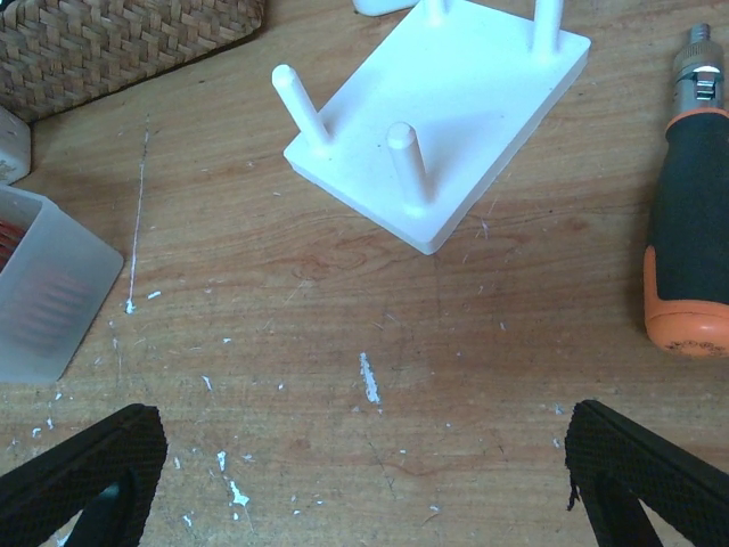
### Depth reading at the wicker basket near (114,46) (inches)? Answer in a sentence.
The distance from the camera to the wicker basket near (114,46) is 13.3 in.

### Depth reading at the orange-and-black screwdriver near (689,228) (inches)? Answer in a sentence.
The distance from the camera to the orange-and-black screwdriver near (689,228) is 7.3 in.

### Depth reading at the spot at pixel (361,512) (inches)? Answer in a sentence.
The distance from the camera to the spot at pixel (361,512) is 8.1 in.

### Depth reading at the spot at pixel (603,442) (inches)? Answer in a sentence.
The distance from the camera to the spot at pixel (603,442) is 3.2 in.

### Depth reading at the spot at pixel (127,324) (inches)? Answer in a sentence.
The distance from the camera to the spot at pixel (127,324) is 11.3 in.

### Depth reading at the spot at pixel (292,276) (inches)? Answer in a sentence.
The distance from the camera to the spot at pixel (292,276) is 10.5 in.

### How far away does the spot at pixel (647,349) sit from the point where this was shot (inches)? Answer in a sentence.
The spot at pixel (647,349) has a depth from the camera of 7.9 in.

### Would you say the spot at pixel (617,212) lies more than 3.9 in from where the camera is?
Yes.

